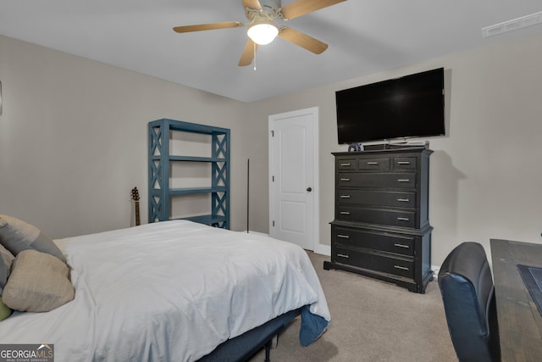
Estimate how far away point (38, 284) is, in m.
1.027
